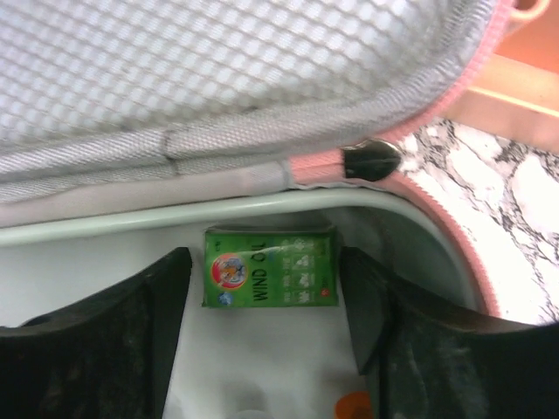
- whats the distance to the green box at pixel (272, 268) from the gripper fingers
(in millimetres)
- 15 millimeters.
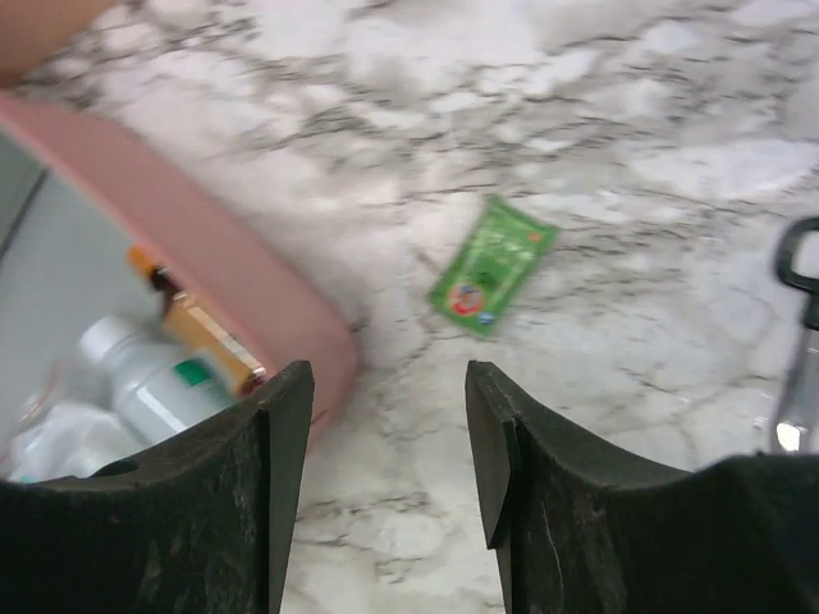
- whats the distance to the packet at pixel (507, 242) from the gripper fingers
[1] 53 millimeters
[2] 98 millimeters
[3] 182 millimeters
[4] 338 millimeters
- [2]
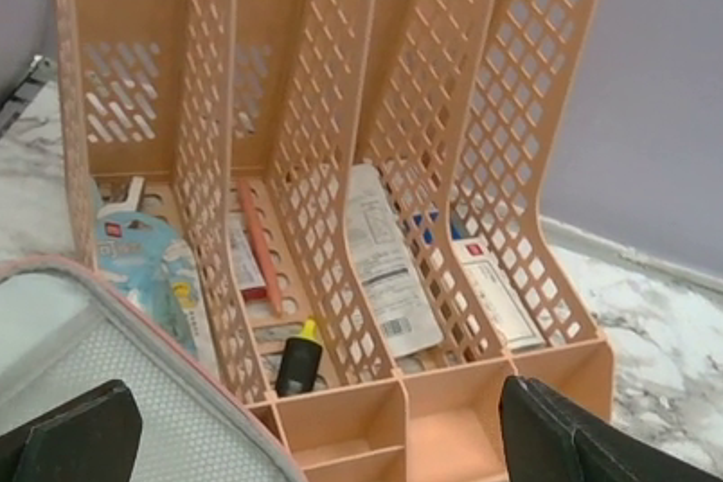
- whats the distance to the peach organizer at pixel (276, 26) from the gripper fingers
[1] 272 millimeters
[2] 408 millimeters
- [2]
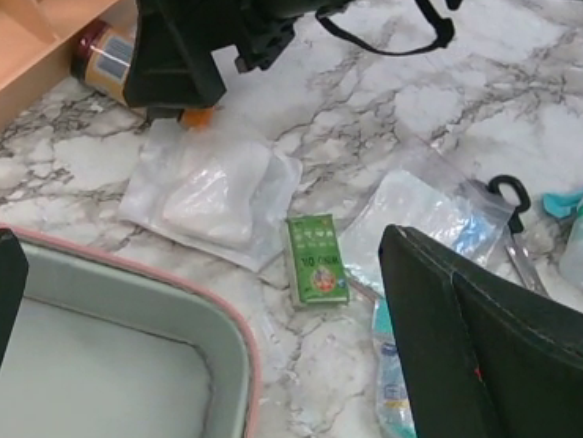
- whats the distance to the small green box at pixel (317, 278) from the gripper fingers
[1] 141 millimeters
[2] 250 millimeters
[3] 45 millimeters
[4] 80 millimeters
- [2]
